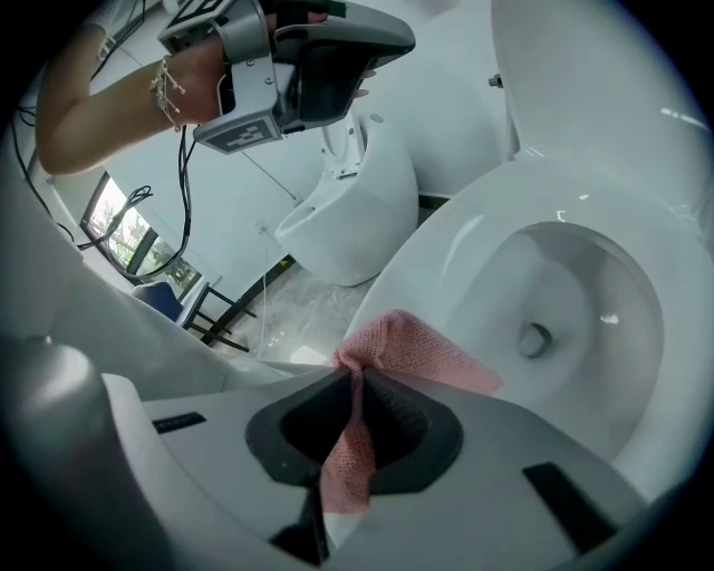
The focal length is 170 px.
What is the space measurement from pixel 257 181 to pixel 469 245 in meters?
1.37

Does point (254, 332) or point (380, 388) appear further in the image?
point (254, 332)

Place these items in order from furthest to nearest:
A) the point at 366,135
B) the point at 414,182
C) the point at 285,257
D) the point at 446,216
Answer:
the point at 285,257
the point at 414,182
the point at 366,135
the point at 446,216

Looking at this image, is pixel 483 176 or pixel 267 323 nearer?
pixel 483 176

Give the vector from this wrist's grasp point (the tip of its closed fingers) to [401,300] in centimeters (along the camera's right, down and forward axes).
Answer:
(4.6, -3.8, 4.1)

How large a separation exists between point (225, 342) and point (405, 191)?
1256 mm

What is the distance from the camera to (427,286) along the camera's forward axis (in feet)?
0.49

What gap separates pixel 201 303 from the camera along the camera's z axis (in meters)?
0.84

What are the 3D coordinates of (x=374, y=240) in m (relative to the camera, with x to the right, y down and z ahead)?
(0.067, -0.177, 0.670)

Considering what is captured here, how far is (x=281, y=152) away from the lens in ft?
3.13

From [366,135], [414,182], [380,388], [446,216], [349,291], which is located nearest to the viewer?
[380,388]

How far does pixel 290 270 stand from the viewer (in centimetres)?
128.3

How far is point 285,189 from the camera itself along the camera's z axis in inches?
43.43

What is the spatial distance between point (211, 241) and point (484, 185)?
1550mm

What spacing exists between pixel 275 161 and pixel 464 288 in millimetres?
1386

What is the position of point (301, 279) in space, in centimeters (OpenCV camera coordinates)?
(-39.1, -3.1, 113.9)

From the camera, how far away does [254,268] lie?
1.27 m

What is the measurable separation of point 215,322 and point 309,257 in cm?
129.8

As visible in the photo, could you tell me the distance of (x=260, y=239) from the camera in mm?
1198

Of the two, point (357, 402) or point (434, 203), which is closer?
point (357, 402)

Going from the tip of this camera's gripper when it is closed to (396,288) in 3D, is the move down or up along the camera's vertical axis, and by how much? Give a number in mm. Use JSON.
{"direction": "up", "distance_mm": 49}

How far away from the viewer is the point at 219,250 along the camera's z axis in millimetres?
1081

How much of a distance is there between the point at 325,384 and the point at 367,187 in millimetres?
592

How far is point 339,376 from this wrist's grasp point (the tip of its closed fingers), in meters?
0.02

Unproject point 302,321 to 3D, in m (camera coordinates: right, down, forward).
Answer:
(-0.306, 0.212, 0.902)

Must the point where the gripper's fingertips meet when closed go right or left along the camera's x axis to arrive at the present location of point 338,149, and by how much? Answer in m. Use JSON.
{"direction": "left", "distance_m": 0.078}

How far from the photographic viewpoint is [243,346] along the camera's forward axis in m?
1.02
